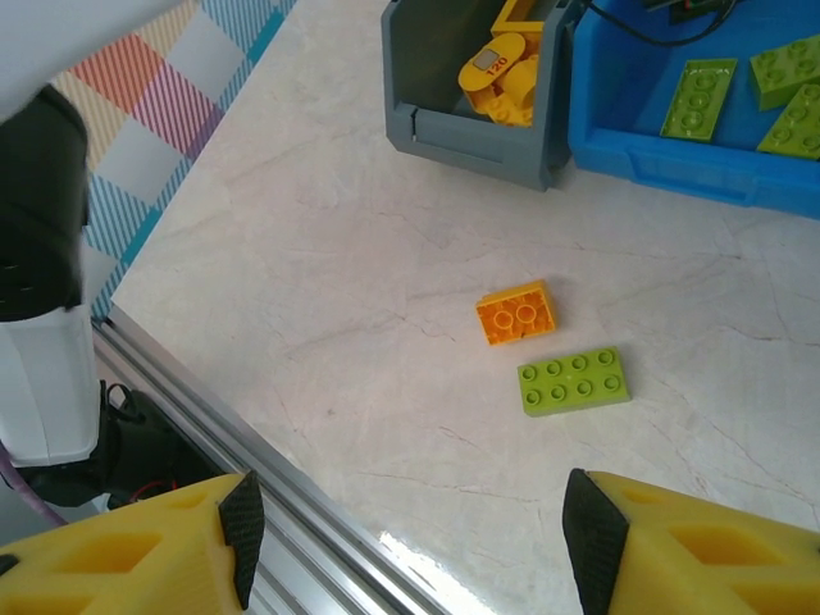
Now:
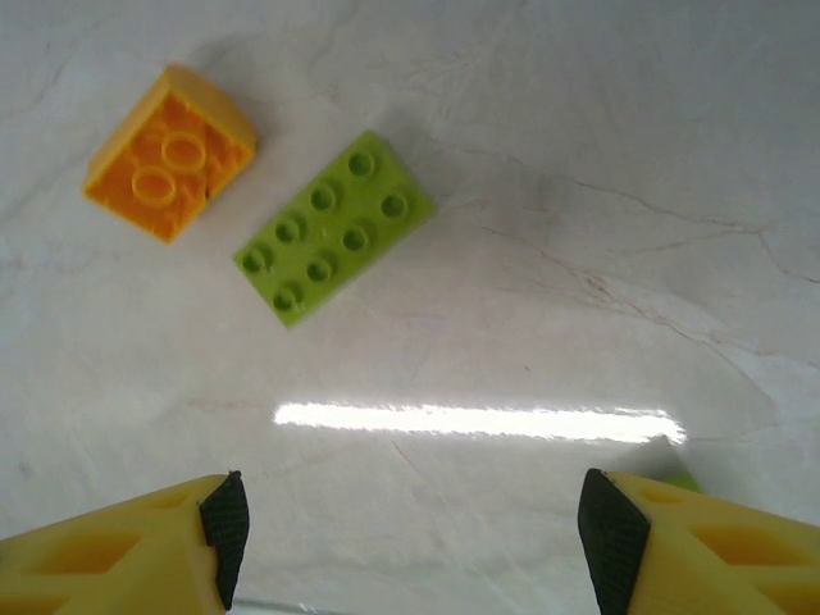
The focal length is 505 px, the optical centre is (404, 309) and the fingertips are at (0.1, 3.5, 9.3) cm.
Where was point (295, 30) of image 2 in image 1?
[600, 290]
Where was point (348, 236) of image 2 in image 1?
[580, 385]
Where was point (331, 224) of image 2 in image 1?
[574, 376]
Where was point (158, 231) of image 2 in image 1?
[490, 338]
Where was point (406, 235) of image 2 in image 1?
[609, 403]
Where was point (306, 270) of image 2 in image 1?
[551, 390]
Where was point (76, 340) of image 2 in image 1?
[405, 366]
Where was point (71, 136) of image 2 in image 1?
[469, 281]
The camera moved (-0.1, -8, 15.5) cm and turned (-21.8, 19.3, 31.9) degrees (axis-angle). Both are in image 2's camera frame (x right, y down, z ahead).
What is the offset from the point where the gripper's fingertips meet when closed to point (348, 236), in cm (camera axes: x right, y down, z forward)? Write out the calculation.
Match in image 1: (580, 385)
Lens distortion: small
Corrected for the turn = (580, 385) rotated by (21.8, -19.3, -31.9) degrees = (373, 142)
Disparity in y = 142 - 236 = -94 px
Pixels from centre = 142 - 309 = -167 px
Depth = (focal length * move down - pixels from centre * move ahead) / disparity = (505 * (-8) - (-167) * 15.5) / (-94) = (-4040 - (-2588.5)) / (-94) = -1451.5 / (-94) = 15.4 cm
Right of the camera = (x - centre x) * depth / focal length = (348 - 404) * 15.4 / 505 = -1.7 cm
Down from the camera = (y - centre y) * depth / focal length = (236 - 309) * 15.4 / 505 = -2.2 cm
From the fingertips = (right, down, depth) - fingertips = (-1.7, -2.2, 15.4) - (0.1, 3.5, 9.3) = (-1.8, -5.7, 6.1) cm
Between the fingers? no
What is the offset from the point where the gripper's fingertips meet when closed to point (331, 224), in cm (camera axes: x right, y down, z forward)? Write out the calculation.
Match in image 1: (574, 376)
Lens distortion: small
Corrected for the turn = (574, 376) rotated by (21.8, -19.3, -31.9) degrees = (364, 136)
Disparity in y = 136 - 224 = -88 px
Pixels from centre = 136 - 309 = -173 px
Depth = (focal length * move down - pixels from centre * move ahead) / disparity = (505 * (-8) - (-173) * 15.5) / (-88) = (-4040 - (-2681.5)) / (-88) = -1358.5 / (-88) = 15.4 cm
Right of the camera = (x - centre x) * depth / focal length = (331 - 404) * 15.4 / 505 = -2.2 cm
Down from the camera = (y - centre y) * depth / focal length = (224 - 309) * 15.4 / 505 = -2.6 cm
From the fingertips = (right, down, depth) - fingertips = (-2.2, -2.6, 15.4) - (0.1, 3.5, 9.3) = (-2.3, -6.1, 6.1) cm
Between the fingers? no
